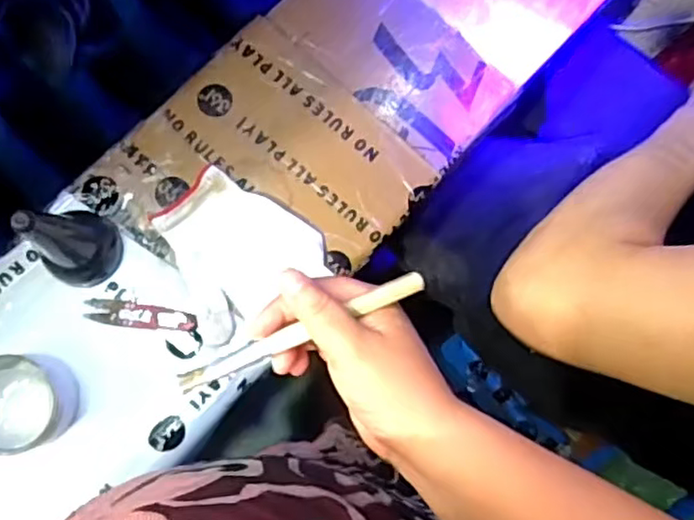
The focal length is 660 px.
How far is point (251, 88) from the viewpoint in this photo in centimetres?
65.9

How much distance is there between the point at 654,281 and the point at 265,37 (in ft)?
1.456

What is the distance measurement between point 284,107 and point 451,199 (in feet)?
0.843

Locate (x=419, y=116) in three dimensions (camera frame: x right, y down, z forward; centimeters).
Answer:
(7.4, -14.6, 67.6)

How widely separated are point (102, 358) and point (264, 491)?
287mm

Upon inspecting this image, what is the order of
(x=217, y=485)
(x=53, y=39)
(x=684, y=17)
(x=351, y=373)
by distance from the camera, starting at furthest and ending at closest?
1. (x=684, y=17)
2. (x=53, y=39)
3. (x=217, y=485)
4. (x=351, y=373)

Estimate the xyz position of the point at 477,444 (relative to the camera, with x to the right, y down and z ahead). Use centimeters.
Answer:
(6.8, 9.6, 34.3)

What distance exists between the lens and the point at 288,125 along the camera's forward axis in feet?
2.152

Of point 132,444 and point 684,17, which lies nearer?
point 132,444

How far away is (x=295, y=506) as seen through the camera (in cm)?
37.0

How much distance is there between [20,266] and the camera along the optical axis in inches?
24.04

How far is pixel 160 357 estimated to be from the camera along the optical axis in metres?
0.605

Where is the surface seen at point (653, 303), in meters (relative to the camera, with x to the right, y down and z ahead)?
(0.186, 0.027, 0.407)

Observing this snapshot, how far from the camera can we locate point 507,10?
0.702m

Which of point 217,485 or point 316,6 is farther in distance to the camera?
point 316,6

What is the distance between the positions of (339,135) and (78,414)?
1.183ft

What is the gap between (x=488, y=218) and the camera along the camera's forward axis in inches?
30.57

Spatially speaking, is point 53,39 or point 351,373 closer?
point 351,373

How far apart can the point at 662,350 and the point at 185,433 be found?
402mm

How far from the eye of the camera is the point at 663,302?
404 mm

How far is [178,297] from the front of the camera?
0.612m

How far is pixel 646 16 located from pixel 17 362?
46.69 inches

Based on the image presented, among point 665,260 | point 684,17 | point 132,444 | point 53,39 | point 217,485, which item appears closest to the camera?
point 217,485
